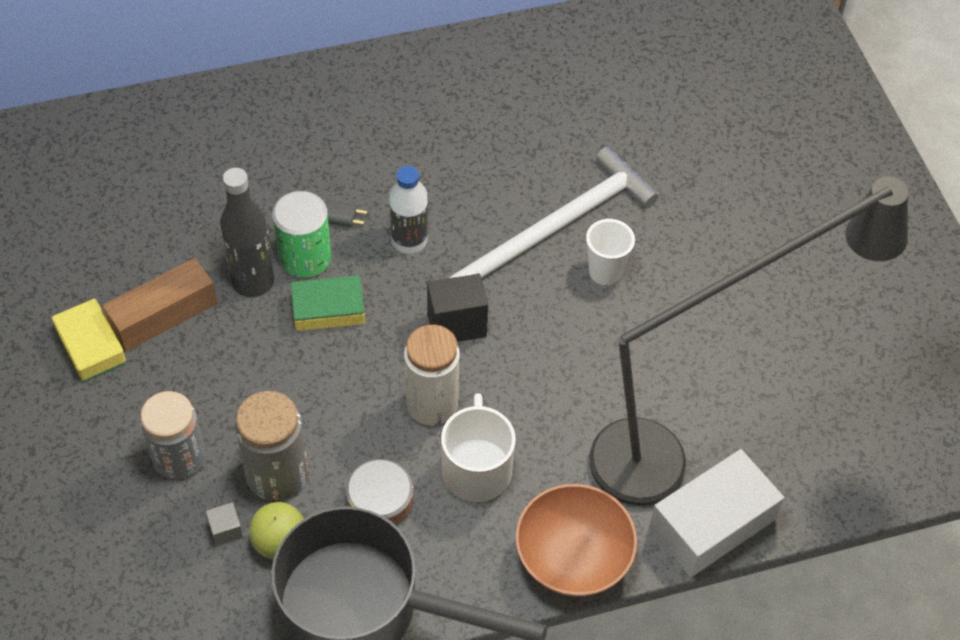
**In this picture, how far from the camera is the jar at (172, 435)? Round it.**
Approximately 1.9 m.

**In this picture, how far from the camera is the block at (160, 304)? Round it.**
Approximately 2.1 m.

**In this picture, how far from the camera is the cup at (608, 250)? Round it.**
Approximately 2.2 m.

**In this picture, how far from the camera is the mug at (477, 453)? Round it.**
Approximately 2.0 m.

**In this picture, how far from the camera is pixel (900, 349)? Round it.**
Approximately 2.1 m.

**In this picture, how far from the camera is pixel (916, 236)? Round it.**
Approximately 2.2 m.

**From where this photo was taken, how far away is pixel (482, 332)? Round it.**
2.1 m or so.

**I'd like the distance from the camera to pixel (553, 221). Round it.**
2.2 m or so.

